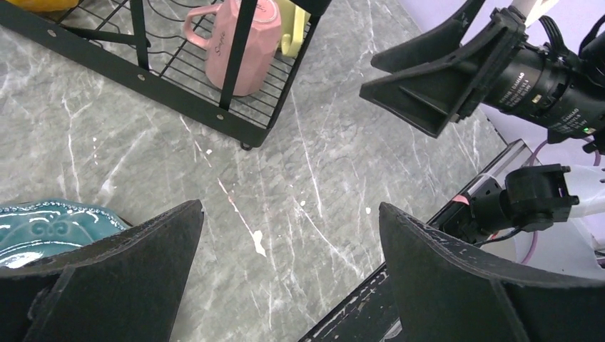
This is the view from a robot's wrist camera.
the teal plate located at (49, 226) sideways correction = left 220 mm
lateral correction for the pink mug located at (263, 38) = left
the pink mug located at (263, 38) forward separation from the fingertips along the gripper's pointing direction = 250 mm
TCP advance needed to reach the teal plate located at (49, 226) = 52 mm
